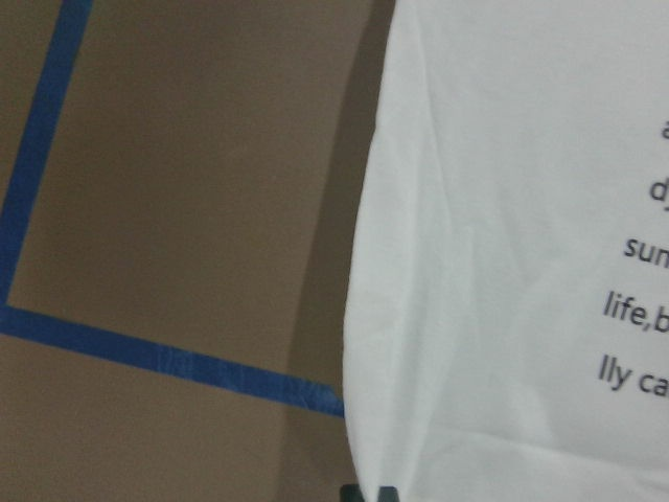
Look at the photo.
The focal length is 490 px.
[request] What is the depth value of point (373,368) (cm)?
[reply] around 15.8 cm
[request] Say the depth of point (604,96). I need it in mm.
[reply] around 176 mm
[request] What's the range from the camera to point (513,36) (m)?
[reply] around 0.174 m
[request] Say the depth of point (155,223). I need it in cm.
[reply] around 16.7 cm
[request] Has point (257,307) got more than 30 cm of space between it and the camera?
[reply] nope
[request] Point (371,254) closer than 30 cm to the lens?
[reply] yep
